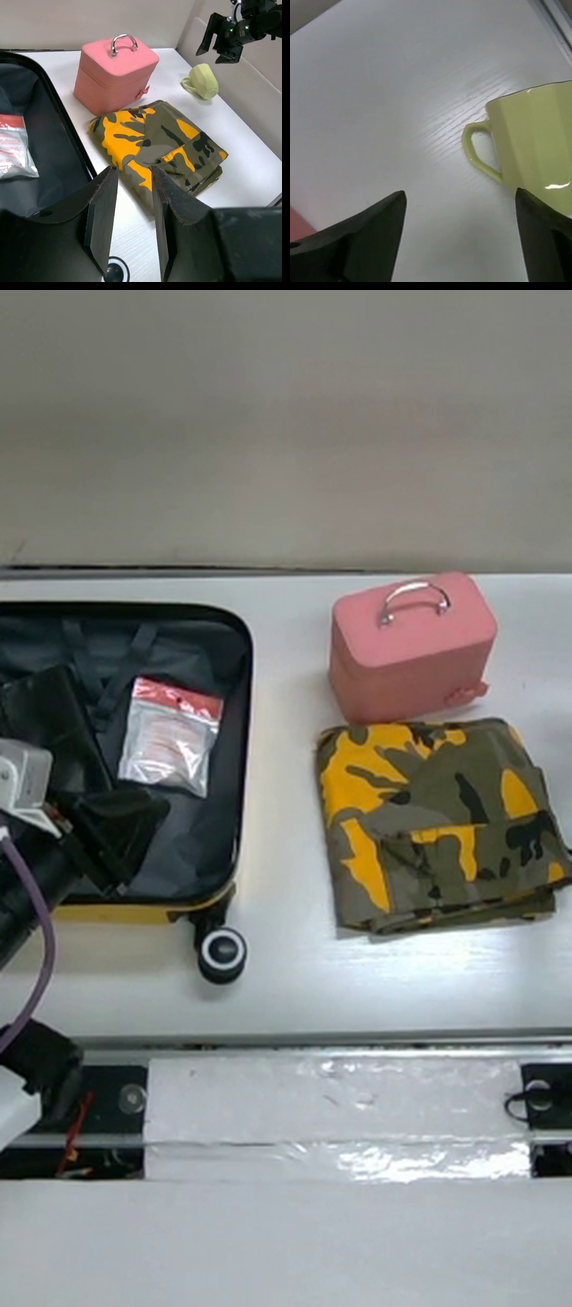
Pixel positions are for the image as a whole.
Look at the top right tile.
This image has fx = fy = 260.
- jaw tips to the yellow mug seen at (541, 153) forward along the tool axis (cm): 6
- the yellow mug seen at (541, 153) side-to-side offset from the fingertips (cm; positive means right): 6
